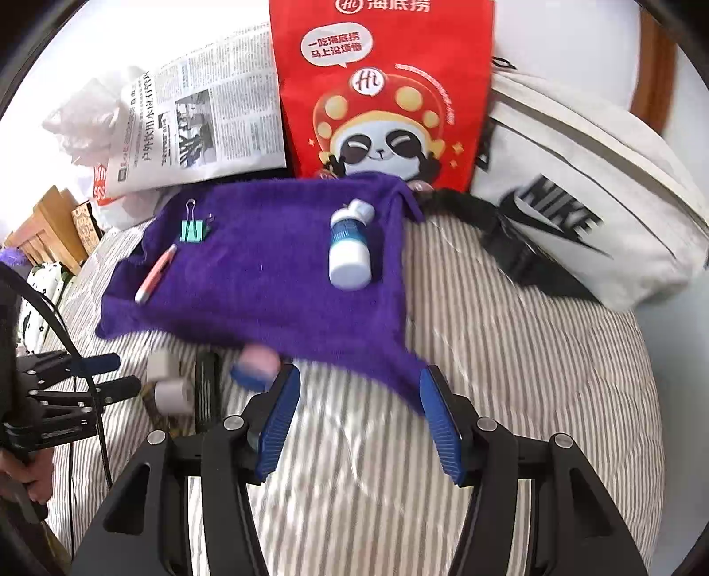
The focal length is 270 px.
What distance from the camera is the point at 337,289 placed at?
0.247m

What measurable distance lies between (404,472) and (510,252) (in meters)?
0.223

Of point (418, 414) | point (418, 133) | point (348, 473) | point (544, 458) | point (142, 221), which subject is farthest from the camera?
point (142, 221)

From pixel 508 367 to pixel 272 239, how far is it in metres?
0.272

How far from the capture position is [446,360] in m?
0.208

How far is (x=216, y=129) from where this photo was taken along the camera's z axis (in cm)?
25.8

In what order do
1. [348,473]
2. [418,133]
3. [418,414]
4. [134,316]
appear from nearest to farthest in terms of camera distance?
[348,473] < [418,414] < [134,316] < [418,133]

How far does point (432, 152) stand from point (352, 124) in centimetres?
9.6

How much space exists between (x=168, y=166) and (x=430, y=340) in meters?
0.386

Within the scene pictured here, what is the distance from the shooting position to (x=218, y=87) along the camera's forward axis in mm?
217

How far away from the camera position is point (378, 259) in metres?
0.266

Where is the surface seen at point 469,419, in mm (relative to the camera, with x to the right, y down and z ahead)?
(36, 39, 78)

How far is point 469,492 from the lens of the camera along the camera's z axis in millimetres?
144

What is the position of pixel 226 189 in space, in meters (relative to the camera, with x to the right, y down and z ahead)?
(-0.183, -0.152, 0.319)

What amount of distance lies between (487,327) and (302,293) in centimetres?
17.0

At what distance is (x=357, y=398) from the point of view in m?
0.191

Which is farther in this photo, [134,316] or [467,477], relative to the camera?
[134,316]

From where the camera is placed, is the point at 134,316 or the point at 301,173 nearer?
the point at 134,316

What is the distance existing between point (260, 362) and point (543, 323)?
25.6 centimetres

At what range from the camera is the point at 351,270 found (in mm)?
226

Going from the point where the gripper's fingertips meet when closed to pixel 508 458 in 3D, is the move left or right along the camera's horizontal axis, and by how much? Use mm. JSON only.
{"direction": "right", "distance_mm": 40}

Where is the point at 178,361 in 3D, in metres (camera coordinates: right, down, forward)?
(-0.166, 0.055, 0.205)

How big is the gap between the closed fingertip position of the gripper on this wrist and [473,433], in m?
0.066

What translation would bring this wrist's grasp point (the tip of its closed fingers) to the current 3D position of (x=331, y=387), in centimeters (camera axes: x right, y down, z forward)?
(-2.3, 2.9, 6.8)

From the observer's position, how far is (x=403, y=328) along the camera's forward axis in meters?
0.201

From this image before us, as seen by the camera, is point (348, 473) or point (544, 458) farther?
point (348, 473)

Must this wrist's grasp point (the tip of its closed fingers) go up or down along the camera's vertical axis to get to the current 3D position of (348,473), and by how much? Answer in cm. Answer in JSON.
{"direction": "down", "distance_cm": 8.1}
